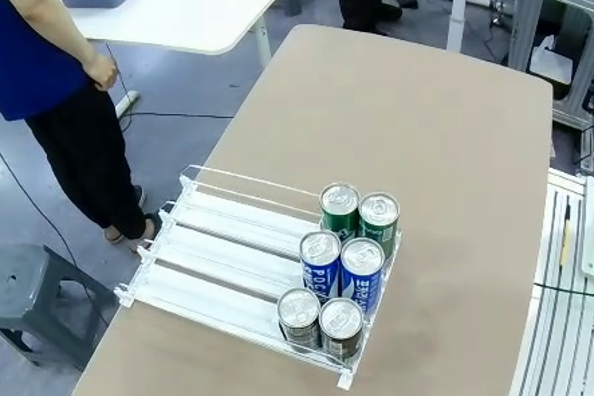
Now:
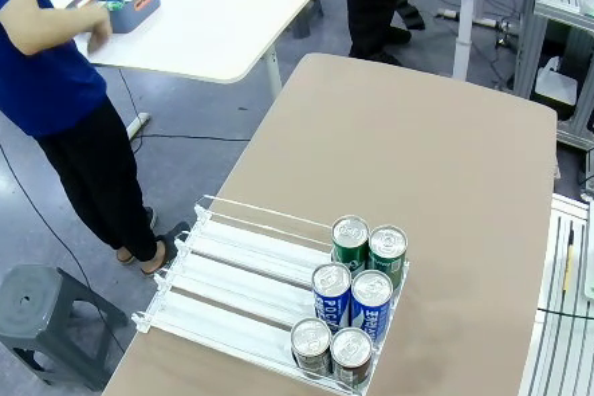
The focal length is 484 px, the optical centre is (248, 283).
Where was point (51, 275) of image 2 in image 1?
[38, 254]
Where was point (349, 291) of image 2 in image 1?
[338, 260]
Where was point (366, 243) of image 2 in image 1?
[356, 211]
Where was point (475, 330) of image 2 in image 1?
[470, 304]
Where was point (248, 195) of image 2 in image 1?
[235, 165]
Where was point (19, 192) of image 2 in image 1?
[7, 173]
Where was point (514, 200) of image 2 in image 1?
[509, 172]
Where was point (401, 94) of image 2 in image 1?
[393, 65]
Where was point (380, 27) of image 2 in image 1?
[371, 5]
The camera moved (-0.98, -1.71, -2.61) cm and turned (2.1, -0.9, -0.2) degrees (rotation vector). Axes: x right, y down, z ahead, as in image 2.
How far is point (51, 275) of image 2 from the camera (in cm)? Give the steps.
Match in image 1: (38, 254)
Lens distortion: too large to triangulate
Estimated depth ≈ 144.0 cm
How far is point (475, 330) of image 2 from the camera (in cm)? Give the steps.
Match in image 1: (470, 304)
Lens distortion: too large to triangulate
Estimated depth ≈ 67.3 cm
